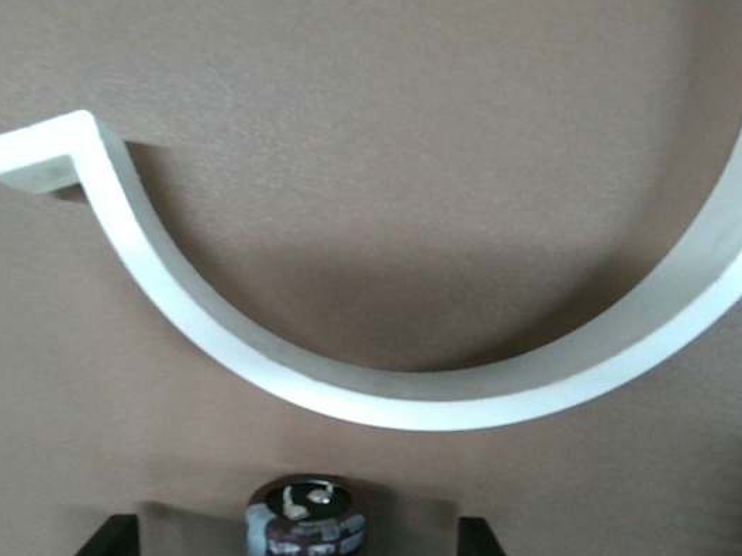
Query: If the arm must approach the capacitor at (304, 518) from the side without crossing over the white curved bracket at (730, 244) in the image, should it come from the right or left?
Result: left
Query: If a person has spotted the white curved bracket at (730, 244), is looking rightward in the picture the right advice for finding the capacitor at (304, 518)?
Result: no
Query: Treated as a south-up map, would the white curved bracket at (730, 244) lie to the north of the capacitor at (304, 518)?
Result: no
